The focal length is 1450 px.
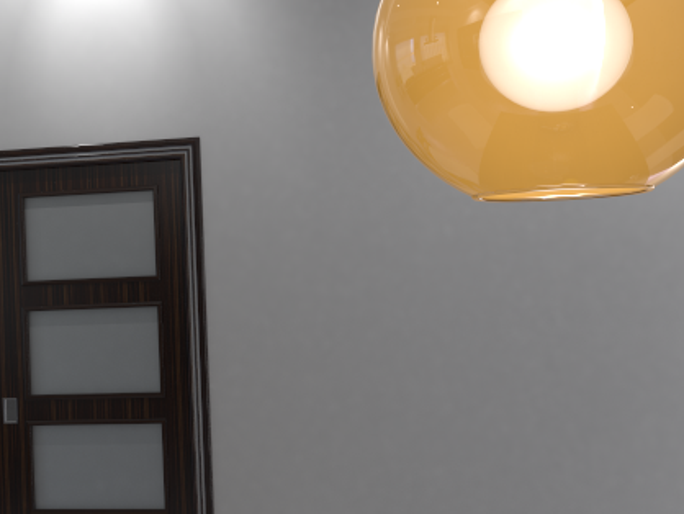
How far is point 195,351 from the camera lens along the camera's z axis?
5.49 metres

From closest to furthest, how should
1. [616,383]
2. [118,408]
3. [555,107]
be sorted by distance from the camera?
1. [555,107]
2. [616,383]
3. [118,408]

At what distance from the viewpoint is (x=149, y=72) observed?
5554mm

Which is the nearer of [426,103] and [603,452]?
[426,103]

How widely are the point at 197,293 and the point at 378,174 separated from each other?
0.82m

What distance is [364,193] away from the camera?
5.40 meters

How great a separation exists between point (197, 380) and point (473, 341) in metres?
1.05

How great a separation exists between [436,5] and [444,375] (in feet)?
13.4

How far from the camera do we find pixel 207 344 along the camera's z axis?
5489mm

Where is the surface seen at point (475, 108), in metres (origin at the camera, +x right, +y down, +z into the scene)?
(0.12, -0.13, 1.32)

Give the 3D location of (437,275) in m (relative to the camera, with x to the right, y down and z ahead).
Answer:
(0.35, 0.07, 5.35)

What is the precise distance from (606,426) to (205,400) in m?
1.47

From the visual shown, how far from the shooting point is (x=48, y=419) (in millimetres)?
5625

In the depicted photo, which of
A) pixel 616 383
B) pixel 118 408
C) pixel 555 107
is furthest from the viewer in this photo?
pixel 118 408

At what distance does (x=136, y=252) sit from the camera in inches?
220

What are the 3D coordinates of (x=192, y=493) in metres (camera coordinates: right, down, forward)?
(-0.57, 0.90, 5.51)

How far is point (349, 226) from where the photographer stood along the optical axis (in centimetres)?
541

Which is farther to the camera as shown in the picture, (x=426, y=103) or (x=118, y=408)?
(x=118, y=408)

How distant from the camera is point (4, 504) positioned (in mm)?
5653

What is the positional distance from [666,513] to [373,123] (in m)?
1.73

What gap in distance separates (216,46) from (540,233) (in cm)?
140

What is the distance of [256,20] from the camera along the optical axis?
5.48 m

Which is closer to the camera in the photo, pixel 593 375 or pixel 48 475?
pixel 593 375
